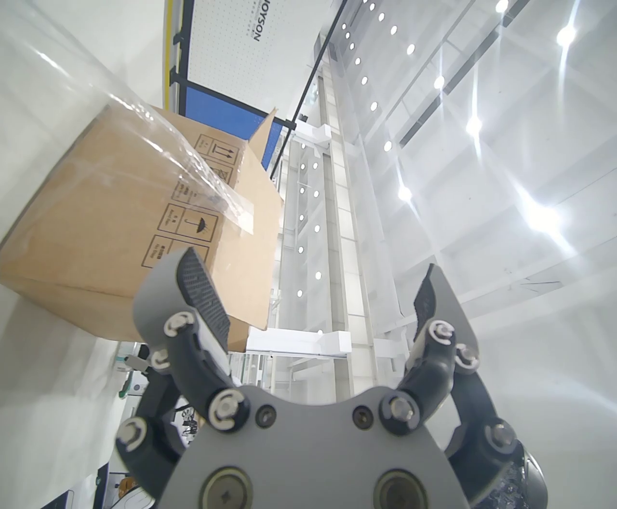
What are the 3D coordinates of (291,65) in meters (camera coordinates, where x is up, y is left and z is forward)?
(1.582, 0.196, 1.868)

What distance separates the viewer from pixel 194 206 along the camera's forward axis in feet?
0.771

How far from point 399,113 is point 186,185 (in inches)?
370.35

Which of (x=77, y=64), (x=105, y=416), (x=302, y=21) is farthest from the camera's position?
(x=302, y=21)

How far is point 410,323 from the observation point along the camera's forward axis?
6.345 m

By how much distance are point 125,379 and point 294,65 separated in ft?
7.641

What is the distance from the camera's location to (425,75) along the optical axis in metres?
6.787

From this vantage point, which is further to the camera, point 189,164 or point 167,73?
point 167,73

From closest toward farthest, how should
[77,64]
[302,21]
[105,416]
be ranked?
[77,64]
[105,416]
[302,21]

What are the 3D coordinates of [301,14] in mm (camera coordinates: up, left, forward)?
(1771, 97, 1589)

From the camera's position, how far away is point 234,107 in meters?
2.130

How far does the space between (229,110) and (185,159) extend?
240.4 cm

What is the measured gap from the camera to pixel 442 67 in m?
6.255

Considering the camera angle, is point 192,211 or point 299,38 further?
point 299,38

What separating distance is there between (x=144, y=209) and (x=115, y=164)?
5.9cm

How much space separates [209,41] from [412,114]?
7.334 metres

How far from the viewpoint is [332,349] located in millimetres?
6743

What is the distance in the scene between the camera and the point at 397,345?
262.54 inches

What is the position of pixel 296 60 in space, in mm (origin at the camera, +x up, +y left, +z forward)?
(1599, 150, 1838)

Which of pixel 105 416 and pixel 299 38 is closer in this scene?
pixel 105 416

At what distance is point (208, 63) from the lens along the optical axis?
1.840 metres

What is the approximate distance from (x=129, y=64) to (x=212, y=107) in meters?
2.308

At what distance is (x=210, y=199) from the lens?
239 mm
